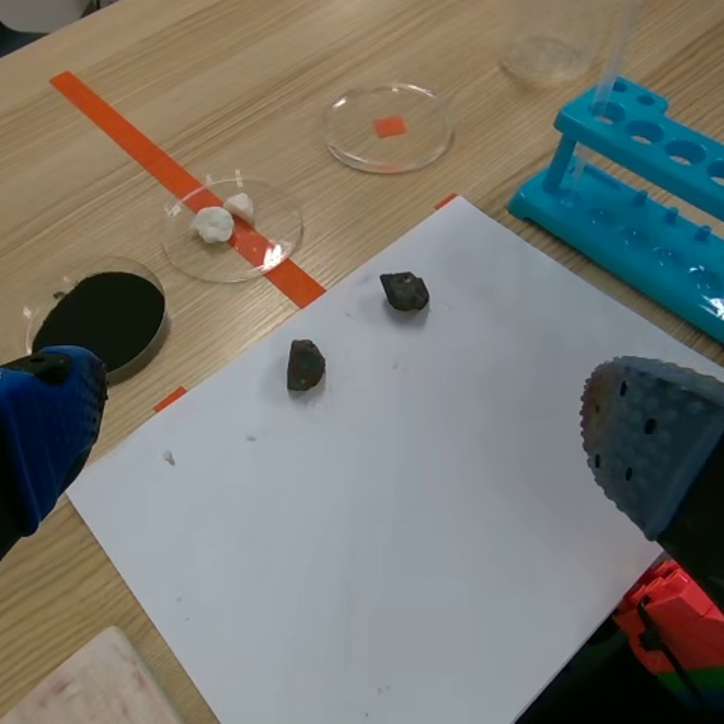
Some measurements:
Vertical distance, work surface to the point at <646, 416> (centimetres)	19
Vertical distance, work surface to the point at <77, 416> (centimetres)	19
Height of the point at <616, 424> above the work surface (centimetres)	18
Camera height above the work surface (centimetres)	28
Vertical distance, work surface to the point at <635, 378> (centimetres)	19
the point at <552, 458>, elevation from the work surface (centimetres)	0
